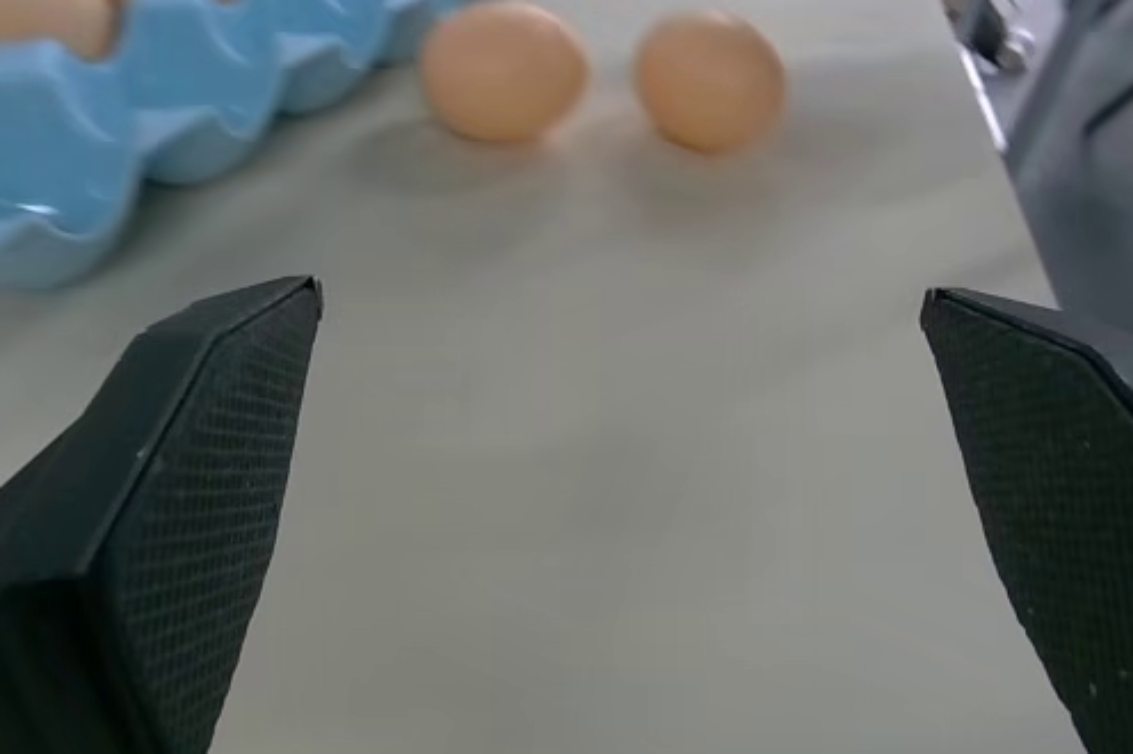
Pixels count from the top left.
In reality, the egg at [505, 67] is 4.9 centimeters wide.
